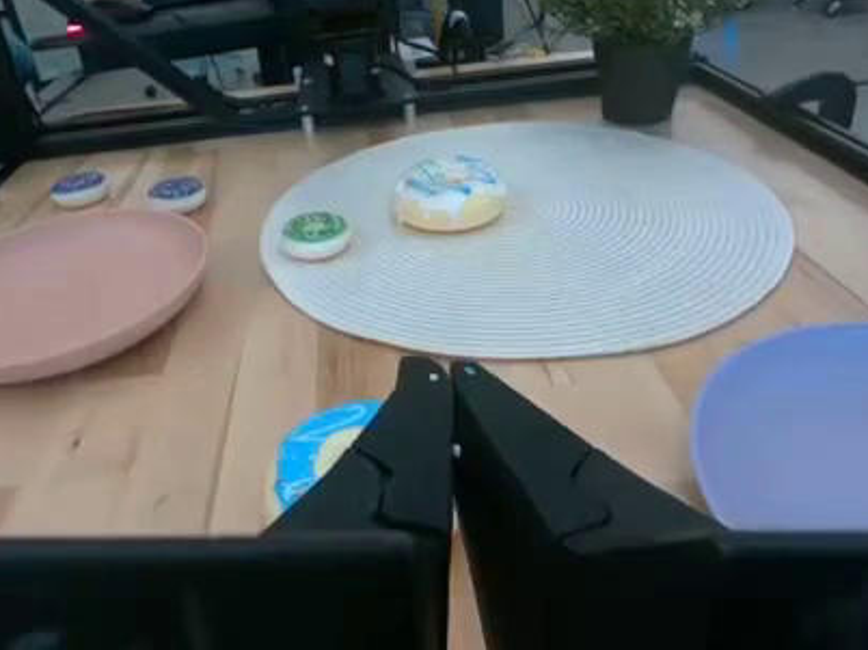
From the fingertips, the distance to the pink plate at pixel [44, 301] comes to 16.9 inches.
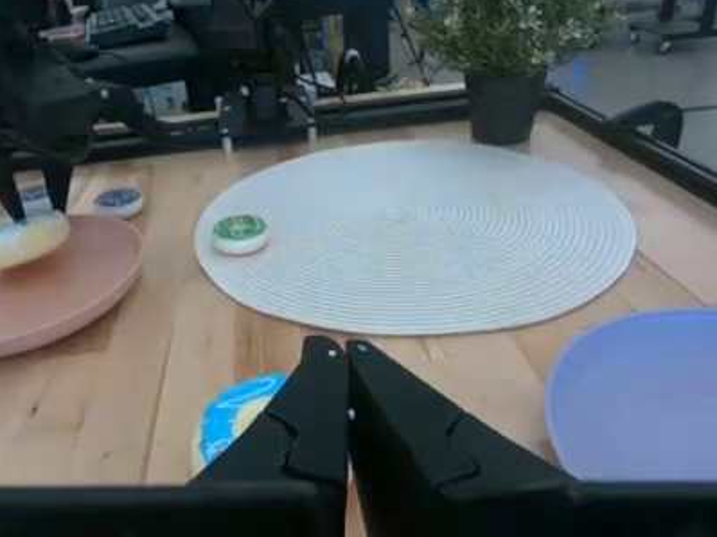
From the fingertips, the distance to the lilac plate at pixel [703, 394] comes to 11.2 inches.
